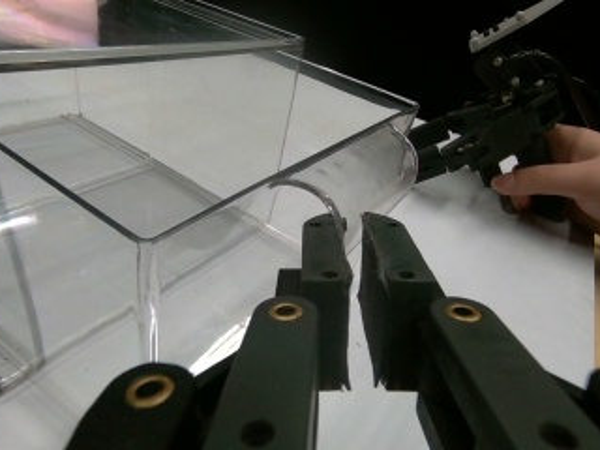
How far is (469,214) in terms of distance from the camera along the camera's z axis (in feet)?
1.092

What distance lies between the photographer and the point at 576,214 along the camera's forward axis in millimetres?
358

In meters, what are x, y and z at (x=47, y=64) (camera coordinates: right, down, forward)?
(-0.064, -0.041, 0.104)

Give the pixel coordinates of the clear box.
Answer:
[100,177]

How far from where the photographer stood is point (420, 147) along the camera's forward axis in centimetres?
40.7

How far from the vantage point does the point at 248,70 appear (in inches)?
7.01

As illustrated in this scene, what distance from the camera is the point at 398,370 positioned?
0.079 m

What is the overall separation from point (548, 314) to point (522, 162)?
0.145m

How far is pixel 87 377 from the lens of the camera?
0.155 m

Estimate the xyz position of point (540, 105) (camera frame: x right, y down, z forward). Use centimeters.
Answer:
(18.3, -9.0, 30.2)

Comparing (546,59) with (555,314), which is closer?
(555,314)

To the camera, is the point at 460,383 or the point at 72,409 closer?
the point at 460,383

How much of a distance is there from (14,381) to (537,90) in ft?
1.176

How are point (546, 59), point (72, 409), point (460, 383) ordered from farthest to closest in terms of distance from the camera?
point (546, 59), point (72, 409), point (460, 383)

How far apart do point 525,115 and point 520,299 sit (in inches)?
5.47

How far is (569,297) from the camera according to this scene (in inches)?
10.51

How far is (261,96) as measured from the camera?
0.656 ft

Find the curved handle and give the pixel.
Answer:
(362,179)

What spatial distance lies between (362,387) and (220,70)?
0.147 meters
